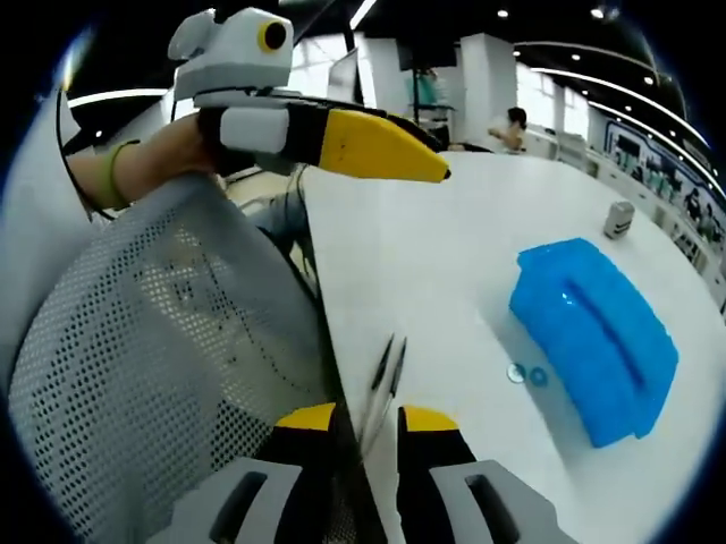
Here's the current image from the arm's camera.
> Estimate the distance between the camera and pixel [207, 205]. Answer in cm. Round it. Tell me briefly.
About 13 cm.
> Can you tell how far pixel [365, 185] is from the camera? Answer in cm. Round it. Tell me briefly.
Close to 42 cm.
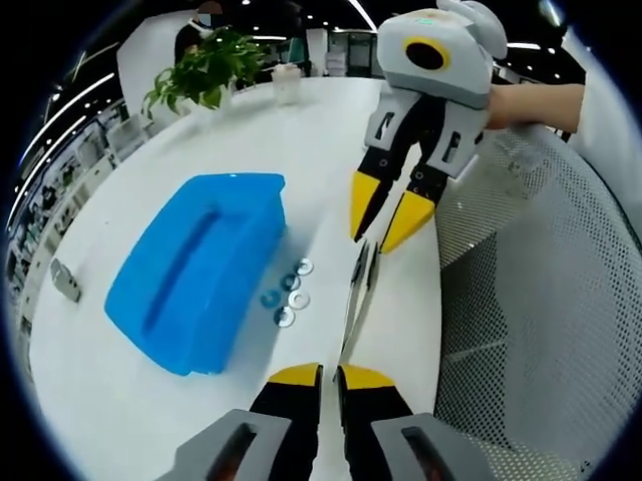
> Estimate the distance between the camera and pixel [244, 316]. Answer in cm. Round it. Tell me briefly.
About 15 cm.
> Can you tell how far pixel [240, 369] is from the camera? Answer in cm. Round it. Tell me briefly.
Close to 13 cm.
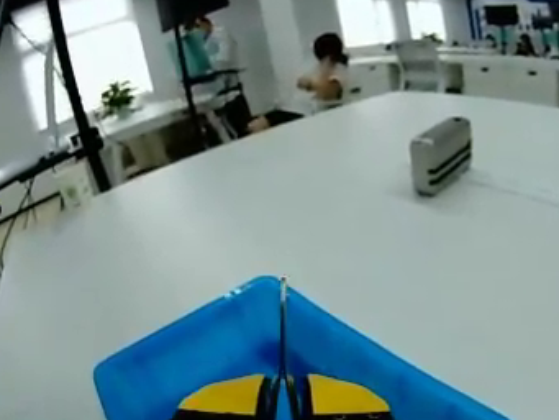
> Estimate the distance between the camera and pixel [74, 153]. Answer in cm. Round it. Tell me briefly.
About 74 cm.
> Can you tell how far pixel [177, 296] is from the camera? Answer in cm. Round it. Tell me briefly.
Close to 29 cm.
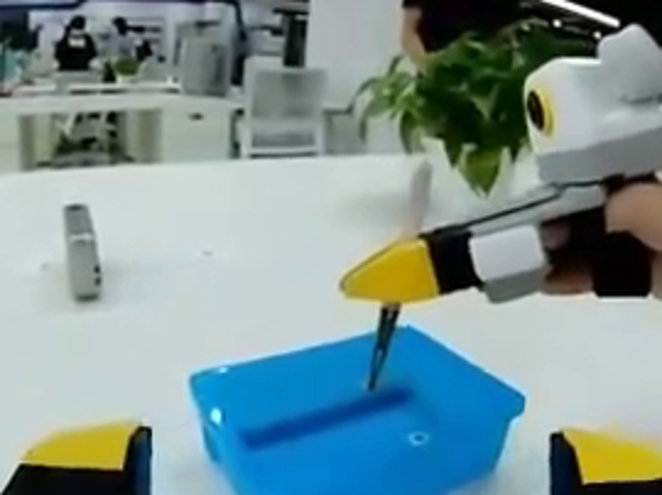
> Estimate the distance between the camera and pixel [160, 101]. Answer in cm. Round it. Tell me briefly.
About 263 cm.
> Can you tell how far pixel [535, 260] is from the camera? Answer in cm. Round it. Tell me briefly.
Close to 22 cm.
